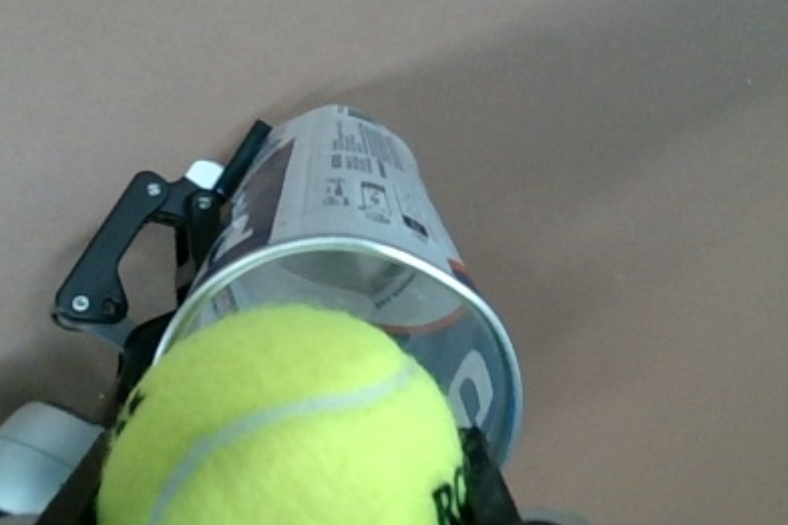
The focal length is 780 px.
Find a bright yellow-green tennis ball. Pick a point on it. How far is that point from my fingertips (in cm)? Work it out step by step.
Where the fingertips would meet: at (291, 459), depth ≈ 16.4 cm
Bright yellow-green tennis ball: at (282, 495), depth ≈ 11.2 cm
Ahead = object depth − fingertip depth = 11.2 − 16.4 = -5.2 cm
Right of the fingertips ≈ 0.2 cm
Down from the fingertips ≈ -1.3 cm
Total distance = √(ahead² + right² + down²) = √((-5.2)² + 0.2² + (-1.3)²) = 5.4 cm
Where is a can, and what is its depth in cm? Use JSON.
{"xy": [334, 224], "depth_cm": 17.3}
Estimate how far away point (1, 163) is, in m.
0.35
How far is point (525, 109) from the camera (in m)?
0.36
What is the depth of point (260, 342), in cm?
13.2
